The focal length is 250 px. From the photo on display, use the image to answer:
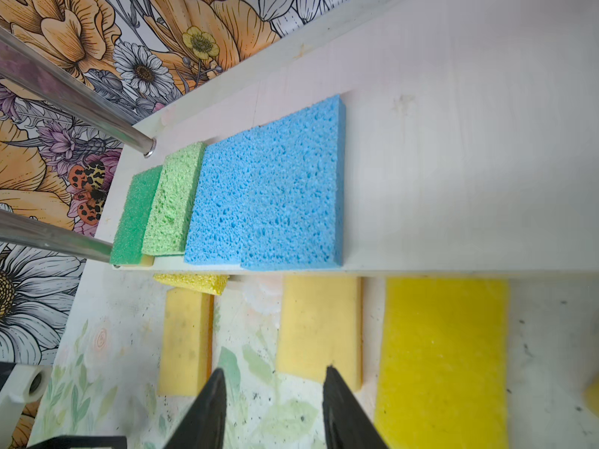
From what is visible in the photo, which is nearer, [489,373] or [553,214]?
[553,214]

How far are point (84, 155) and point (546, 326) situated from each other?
2.704 ft

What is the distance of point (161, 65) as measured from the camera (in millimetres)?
504

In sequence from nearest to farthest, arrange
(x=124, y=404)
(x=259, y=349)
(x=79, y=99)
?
(x=259, y=349) → (x=79, y=99) → (x=124, y=404)

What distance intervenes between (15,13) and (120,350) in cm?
59.7

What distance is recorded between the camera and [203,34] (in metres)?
0.44

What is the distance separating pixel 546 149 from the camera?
13.7cm

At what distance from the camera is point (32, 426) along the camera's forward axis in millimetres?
452

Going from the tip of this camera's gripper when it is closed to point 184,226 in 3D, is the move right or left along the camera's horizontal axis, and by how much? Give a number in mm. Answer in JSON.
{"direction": "left", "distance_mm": 102}

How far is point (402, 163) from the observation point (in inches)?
6.68

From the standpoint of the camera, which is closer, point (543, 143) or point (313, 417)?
point (543, 143)

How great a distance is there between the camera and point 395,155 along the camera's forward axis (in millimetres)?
174

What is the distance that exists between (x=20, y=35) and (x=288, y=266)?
72.2 centimetres

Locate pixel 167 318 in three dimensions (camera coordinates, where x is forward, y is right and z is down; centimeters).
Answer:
(29.9, -16.8, 11.3)

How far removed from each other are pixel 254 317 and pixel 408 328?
152mm

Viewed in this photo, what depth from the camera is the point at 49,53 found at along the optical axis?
1.622ft

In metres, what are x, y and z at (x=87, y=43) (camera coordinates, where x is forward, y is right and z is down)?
(0.470, -0.418, -0.332)

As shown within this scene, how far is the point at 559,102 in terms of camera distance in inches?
5.57

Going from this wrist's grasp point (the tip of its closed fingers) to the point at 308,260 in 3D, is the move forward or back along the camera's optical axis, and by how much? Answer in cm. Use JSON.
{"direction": "forward", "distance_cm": 7.0}

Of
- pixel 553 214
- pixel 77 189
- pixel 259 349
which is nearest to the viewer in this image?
pixel 553 214

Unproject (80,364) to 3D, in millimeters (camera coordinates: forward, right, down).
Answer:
(405, -398, 238)

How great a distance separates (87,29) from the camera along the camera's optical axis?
0.45m

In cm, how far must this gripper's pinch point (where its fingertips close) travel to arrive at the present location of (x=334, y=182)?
11.7

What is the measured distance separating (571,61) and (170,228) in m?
0.29

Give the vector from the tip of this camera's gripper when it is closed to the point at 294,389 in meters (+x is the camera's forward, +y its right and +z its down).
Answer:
(0.127, 0.006, 0.082)

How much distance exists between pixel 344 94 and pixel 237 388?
10.81 inches

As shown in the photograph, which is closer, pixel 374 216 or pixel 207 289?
pixel 374 216
